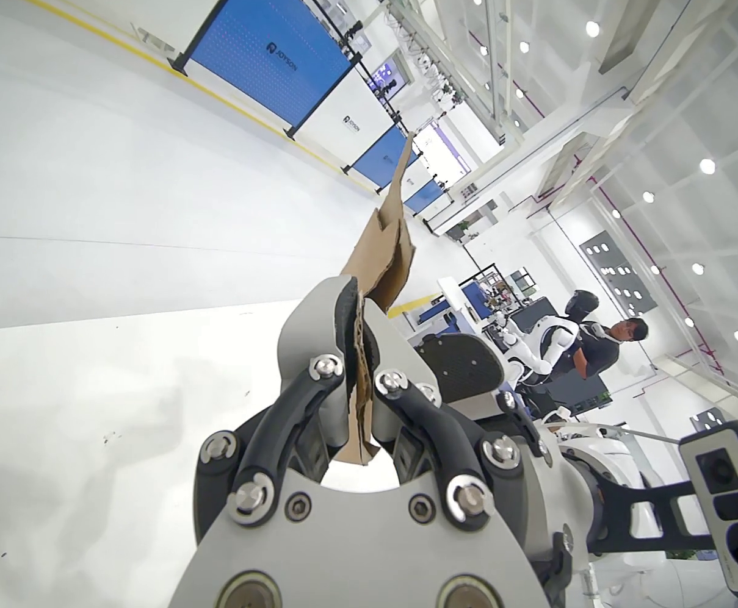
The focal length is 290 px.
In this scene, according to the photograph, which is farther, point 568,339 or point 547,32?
point 547,32

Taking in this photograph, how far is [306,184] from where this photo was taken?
9.889ft

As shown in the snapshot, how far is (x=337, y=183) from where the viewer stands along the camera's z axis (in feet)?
12.95

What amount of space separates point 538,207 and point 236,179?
7.19 metres

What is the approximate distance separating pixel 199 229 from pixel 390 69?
18.838ft

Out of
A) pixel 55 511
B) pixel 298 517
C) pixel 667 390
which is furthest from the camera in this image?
pixel 667 390

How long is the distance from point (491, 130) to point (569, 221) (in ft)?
9.20

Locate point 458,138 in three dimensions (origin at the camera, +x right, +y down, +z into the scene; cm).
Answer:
(193.5, -358.0, 626.9)

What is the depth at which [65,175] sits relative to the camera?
103.1 cm

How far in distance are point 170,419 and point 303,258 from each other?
6.321ft

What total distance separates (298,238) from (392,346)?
2.30m

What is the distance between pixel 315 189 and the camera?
3.16 metres

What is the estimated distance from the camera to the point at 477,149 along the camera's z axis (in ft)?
20.35

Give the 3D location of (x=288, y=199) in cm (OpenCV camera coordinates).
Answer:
(-70.2, -91.5, 251.1)

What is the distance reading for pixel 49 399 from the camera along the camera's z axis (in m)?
0.24

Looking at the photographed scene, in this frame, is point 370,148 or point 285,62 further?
point 370,148

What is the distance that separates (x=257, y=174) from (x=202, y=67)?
3.349 ft

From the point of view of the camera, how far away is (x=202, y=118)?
208.8 centimetres

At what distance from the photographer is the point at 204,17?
192.5 centimetres

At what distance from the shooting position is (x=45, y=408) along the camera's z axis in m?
0.24

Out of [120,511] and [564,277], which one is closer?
[120,511]

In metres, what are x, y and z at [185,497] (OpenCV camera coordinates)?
(-0.198, 0.210, 0.296)

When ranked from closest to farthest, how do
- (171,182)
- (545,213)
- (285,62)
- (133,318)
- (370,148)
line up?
(133,318), (171,182), (285,62), (370,148), (545,213)
